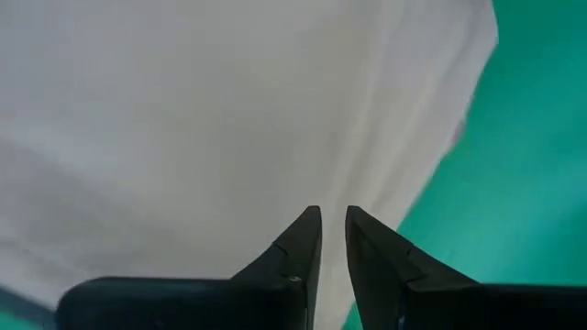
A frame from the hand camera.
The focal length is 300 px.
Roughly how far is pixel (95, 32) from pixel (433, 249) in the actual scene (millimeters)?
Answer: 261 mm or so.
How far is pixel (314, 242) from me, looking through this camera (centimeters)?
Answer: 7.6 cm, roughly.
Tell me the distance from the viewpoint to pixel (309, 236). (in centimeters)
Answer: Roughly 7.9 cm from the viewpoint.
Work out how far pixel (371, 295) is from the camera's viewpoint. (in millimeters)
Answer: Looks like 76 mm.
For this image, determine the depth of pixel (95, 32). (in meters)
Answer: Somewhere near 0.157 m.
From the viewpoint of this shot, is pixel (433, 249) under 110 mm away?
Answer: no
